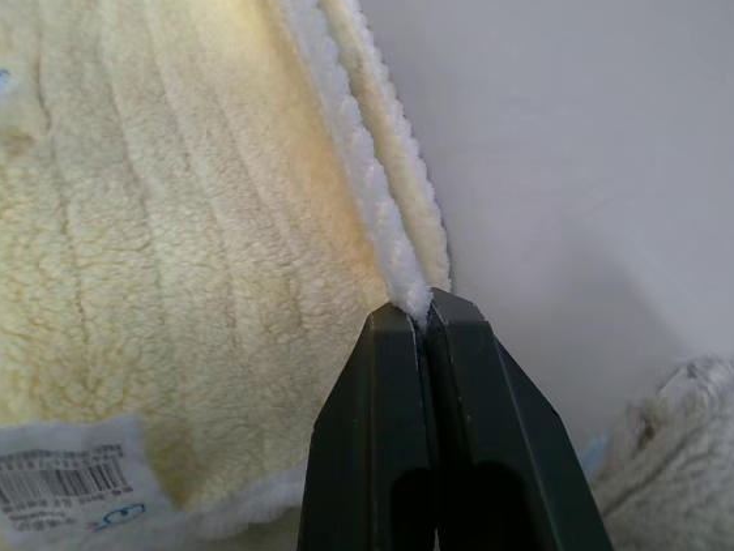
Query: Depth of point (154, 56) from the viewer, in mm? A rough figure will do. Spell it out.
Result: one hundred twenty-two millimetres
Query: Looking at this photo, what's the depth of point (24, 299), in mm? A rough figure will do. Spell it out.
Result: eighty-nine millimetres
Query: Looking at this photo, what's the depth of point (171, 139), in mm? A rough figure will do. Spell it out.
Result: one hundred twelve millimetres
